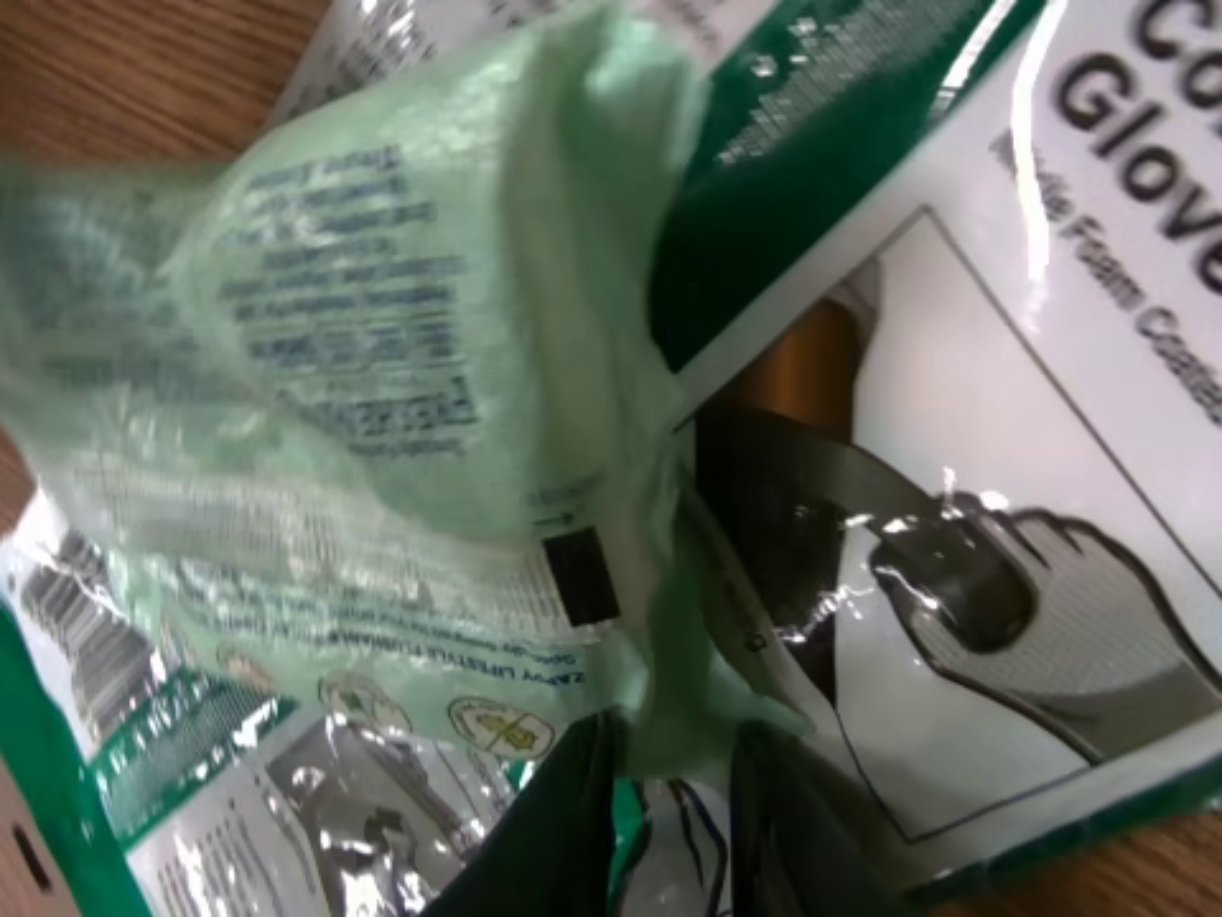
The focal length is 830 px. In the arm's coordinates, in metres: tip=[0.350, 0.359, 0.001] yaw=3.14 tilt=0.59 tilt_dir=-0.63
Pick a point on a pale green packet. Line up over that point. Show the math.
Pale green packet: at (334, 393)
Going straight down, the gripper lands at: (672, 759)
Offset right in the picture ≈ -0.020 m
Offset up in the picture ≈ 0.042 m
Picture right, in the arm's axes = (cos(yaw), sin(yaw)) = (cos(3.14), sin(3.14)) = (-1.000, 0.002)
Picture up, in the arm's axes = (-sin(yaw), cos(yaw)) = (-0.002, -1.000)
Move = offset right × picture right + offset up × picture up = -0.020 × (-1.000, 0.002) + 0.042 × (-0.002, -1.000) = (0.020, -0.042) m
Goal = tip + move = (0.350, 0.359) + (0.020, -0.042) = (0.370, 0.317) m
Length of the move = √(0.020² + (-0.042)²) = 0.047 m
Already lined up (within 0.02 m)? 0.047 ≥ 0.02, so no
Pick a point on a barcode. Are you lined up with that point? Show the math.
Barcode: at (118, 671)
Going straight down, the gripper lands at: (672, 759)
Offset right in the picture ≈ -0.129 m
Offset up in the picture ≈ -0.015 m, ignoring height (the point only appears above the landing spot because of the viewpoint)
Picture right, in the arm's axes = (cos(yaw), sin(yaw)) = (cos(3.14), sin(3.14)) = (-1.000, 0.002)
Picture up, in the arm's axes = (-sin(yaw), cos(yaw)) = (-0.002, -1.000)
Move = offset right × picture right + offset up × picture up = -0.129 × (-1.000, 0.002) + (-0.015) × (-0.002, -1.000) = (0.129, 0.015) m
Goal = tip + move = (0.350, 0.359) + (0.129, 0.015) = (0.479, 0.374) m
Length of the move = √(0.129² + 0.015²) = 0.130 m
Lined up (within 0.02 m)? 0.130 ≥ 0.02, so no
